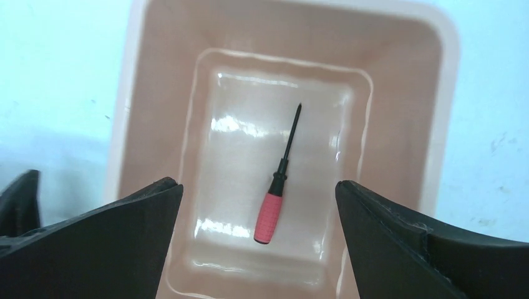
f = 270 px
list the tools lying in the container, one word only Screwdriver
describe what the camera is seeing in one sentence A view down past two dark gripper fingers into a plastic bin with a single screwdriver lying on its bottom, on a pale surface.
Along the tool's pointing axis, how far past the tip is the screwdriver @ <279, 180> (cm)? Tell me briefly. 8.7 cm in the pointing direction.
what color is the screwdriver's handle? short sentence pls The handle is red with a black section near the shaft.
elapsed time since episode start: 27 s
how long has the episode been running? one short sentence It has been running for 27 s.
